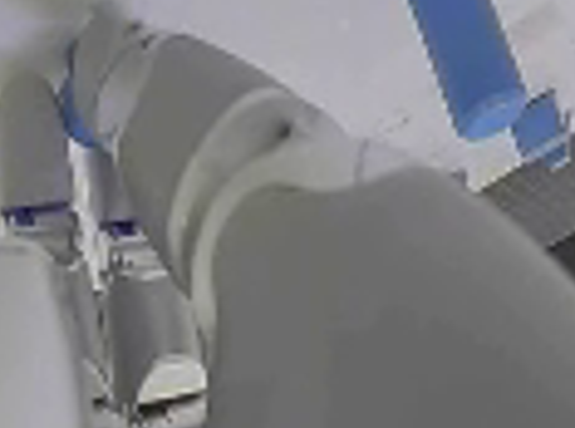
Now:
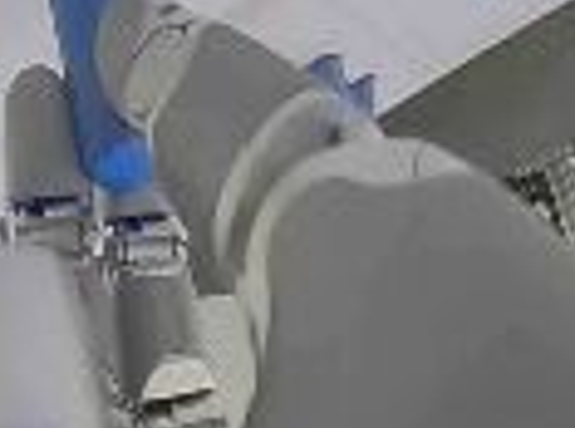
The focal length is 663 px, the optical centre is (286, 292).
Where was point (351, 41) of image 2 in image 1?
[569, 79]
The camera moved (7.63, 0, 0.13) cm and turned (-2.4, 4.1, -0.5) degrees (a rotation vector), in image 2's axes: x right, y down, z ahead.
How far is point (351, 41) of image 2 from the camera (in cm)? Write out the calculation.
Match in image 1: (569, 79)
Lens distortion: too large to triangulate
Depth by eye ≈ 26.8 cm
